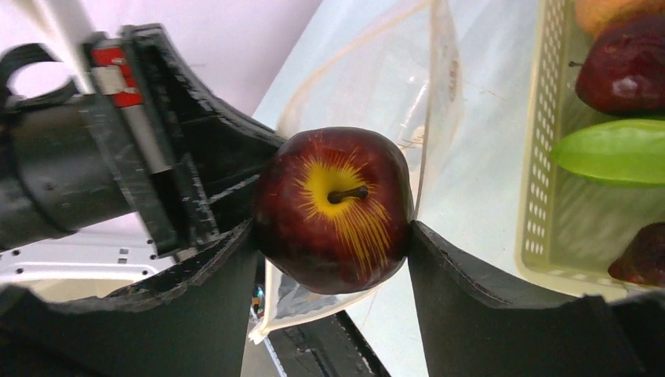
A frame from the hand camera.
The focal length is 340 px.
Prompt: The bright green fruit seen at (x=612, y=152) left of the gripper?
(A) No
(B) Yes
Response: (A)

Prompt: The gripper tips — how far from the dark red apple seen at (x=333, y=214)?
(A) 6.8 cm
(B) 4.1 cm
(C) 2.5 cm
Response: (C)

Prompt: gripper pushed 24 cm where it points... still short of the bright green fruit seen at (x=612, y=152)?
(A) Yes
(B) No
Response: (B)

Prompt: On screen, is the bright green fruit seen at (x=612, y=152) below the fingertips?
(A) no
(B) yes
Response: (A)

